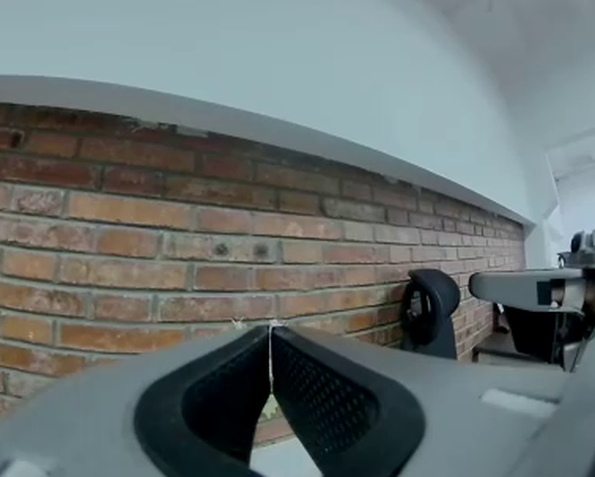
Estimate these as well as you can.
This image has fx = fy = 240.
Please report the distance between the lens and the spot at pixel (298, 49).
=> about 423 millimetres
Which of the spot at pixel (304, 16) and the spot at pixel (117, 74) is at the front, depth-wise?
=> the spot at pixel (117, 74)
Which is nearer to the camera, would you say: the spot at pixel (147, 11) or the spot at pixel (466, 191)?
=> the spot at pixel (147, 11)
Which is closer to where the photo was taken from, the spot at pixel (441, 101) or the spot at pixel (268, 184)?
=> the spot at pixel (268, 184)
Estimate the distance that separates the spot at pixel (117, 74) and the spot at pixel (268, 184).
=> about 366 millimetres
